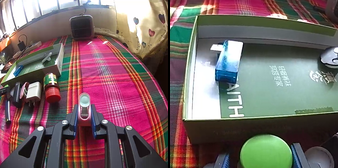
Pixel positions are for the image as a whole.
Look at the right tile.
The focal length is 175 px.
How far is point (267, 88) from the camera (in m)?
0.18
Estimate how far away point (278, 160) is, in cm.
10.2
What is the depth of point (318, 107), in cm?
17.6
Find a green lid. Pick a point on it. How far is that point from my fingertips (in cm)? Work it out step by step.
Where the fingertips would meet: pixel (259, 148), depth ≈ 13.1 cm
Green lid: pixel (266, 161), depth ≈ 10.1 cm
Forward = object depth - fingertip depth = 10.1 - 13.1 = -3.0 cm
Right of the fingertips ≈ 0.4 cm
Down from the fingertips ≈ 0.0 cm
Total distance = √(forward² + right² + down²) = √((-3.0)² + 0.4² + 0.0²) = 3.0 cm
